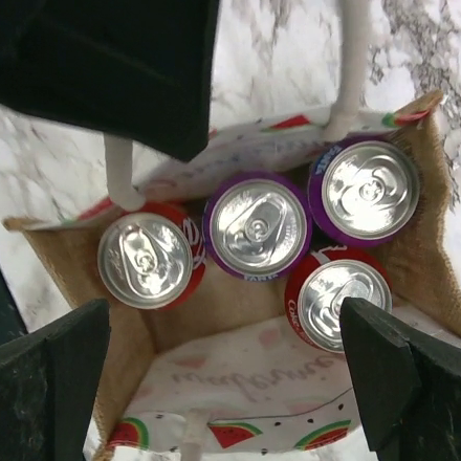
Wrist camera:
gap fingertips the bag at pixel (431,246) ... 0.120m
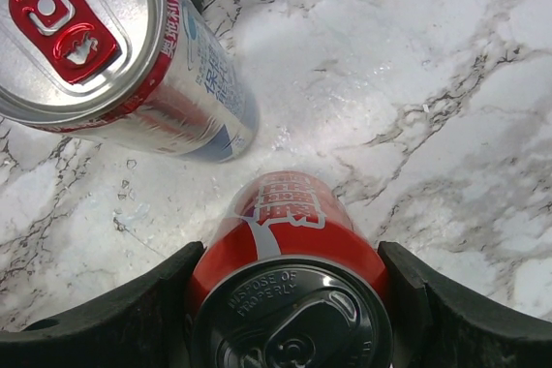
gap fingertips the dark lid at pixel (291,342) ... 0.055m
